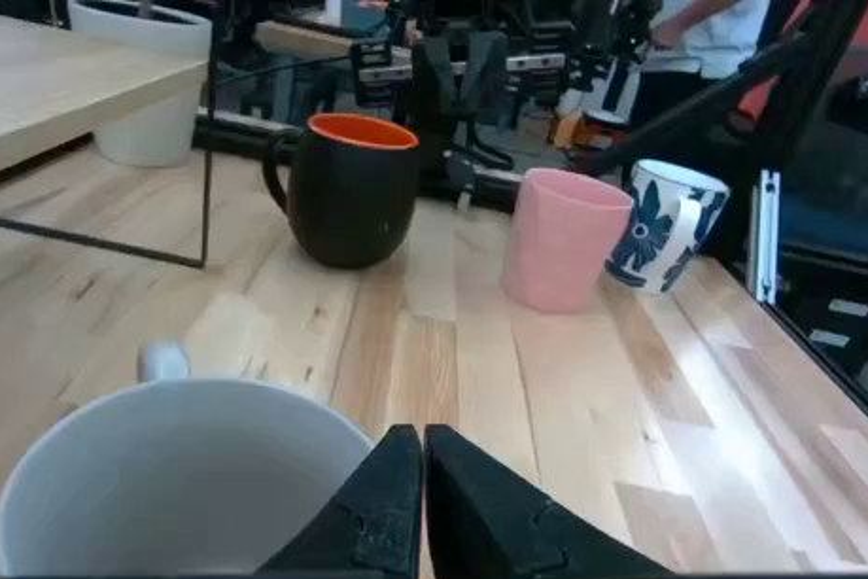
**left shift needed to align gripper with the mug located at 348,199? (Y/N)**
Y

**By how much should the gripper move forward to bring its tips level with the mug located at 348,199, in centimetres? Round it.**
40 cm

